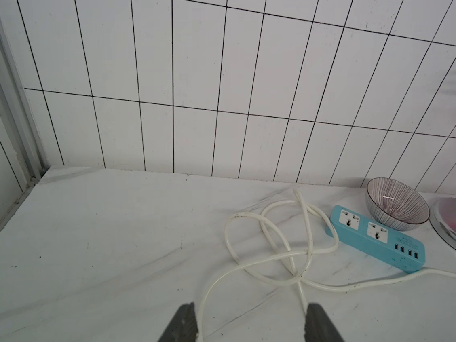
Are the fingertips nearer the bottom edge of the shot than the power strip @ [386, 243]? yes
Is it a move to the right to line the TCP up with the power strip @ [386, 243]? yes
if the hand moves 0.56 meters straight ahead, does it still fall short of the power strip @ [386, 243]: no
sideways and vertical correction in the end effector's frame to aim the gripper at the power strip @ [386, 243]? right by 0.231 meters / down by 0.226 meters
